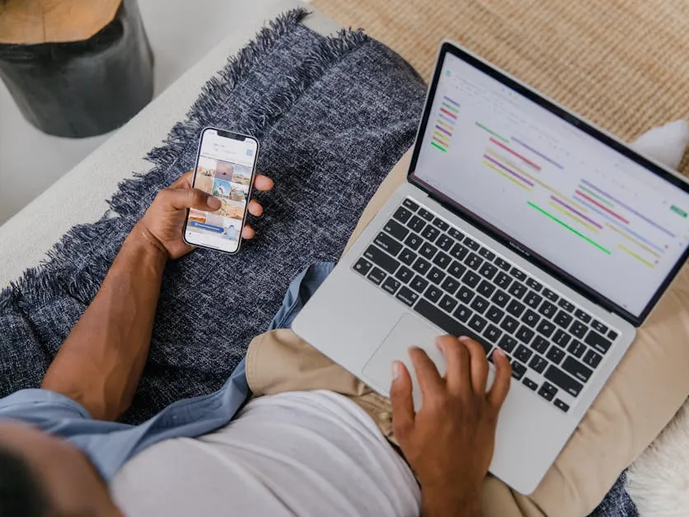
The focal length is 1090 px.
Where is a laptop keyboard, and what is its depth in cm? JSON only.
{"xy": [486, 302], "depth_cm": 113.5}
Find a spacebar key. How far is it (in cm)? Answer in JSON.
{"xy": [447, 322], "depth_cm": 113.4}
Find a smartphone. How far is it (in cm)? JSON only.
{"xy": [222, 184], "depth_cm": 123.0}
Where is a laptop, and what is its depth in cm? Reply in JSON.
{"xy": [510, 256], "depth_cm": 114.7}
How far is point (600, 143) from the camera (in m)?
0.990
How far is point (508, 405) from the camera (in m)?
1.107
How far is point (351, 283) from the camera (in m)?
1.151
